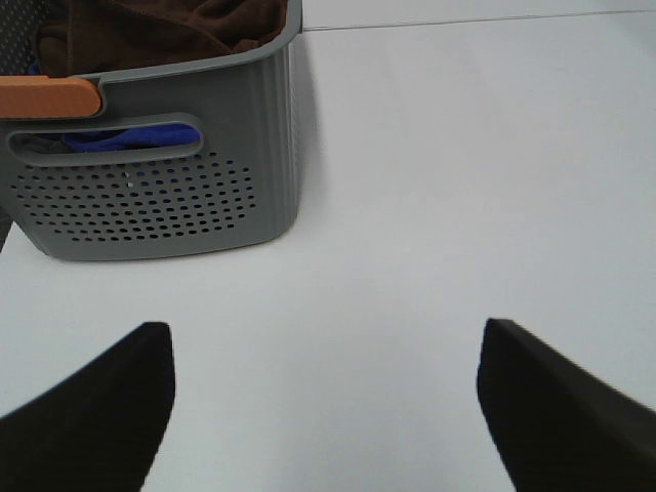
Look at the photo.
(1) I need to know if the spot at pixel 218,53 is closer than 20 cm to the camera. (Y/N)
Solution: N.
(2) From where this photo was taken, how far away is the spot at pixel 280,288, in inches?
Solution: 16.6 in or so.
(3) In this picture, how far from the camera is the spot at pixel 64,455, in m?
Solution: About 0.072 m from the camera.
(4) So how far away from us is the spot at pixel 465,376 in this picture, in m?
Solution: About 0.370 m.
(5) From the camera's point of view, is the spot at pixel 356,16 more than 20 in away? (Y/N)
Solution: Y.
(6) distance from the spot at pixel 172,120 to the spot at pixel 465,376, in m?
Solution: 0.270 m or so.
